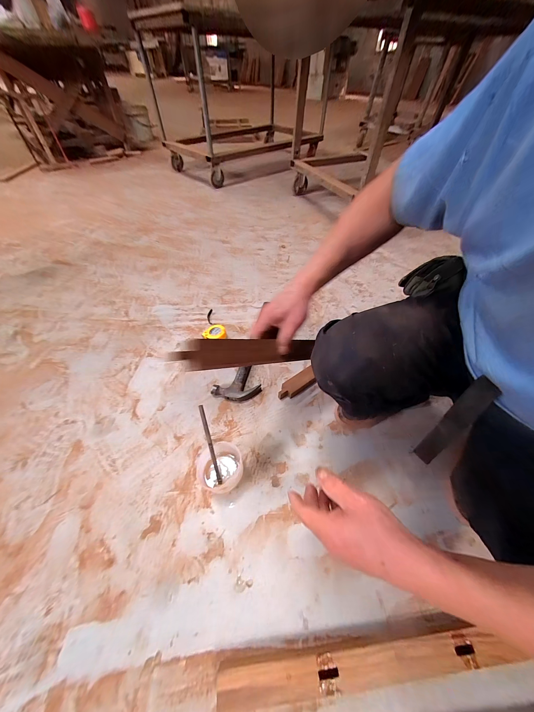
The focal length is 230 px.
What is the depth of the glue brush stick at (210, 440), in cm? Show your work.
Endpoints: (200, 404), (220, 484)
True size ≈ 18.3 cm
Size in pixels = √((220 − 200)² + (484 − 404)²) = 82 px
Depth = focal length × true size / size in pixels = 230 × 18.3 / 82 = 51.3 cm
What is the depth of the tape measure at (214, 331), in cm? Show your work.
Endpoints: (202, 334), (226, 333)
True size ≈ 8.4 cm
Size in pixels = √((226 − 202)² + (334 − 333)²) = 24 px
Depth = focal length × true size / size in pixels = 230 × 8.4 / 24 = 80.5 cm
